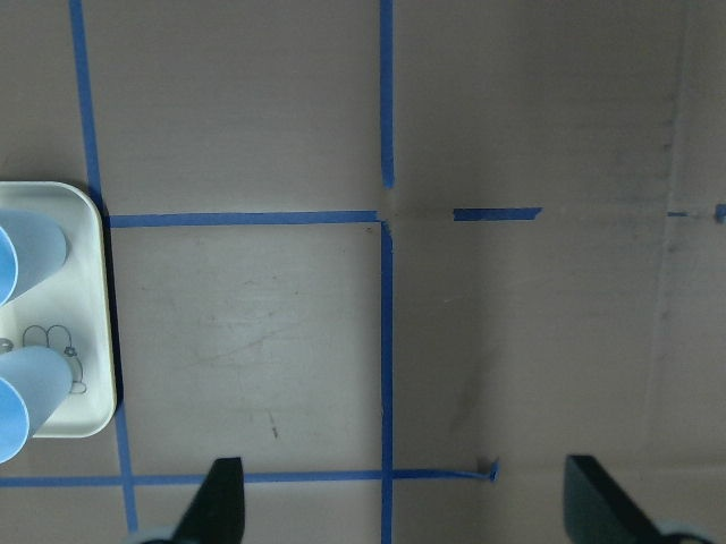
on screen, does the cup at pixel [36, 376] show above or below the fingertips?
Above.
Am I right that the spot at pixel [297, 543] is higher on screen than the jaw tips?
No.
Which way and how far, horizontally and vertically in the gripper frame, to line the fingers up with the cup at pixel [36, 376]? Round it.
27 cm to the left, 5 cm down.
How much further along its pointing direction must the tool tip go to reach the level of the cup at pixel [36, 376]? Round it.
Approximately 24 cm.
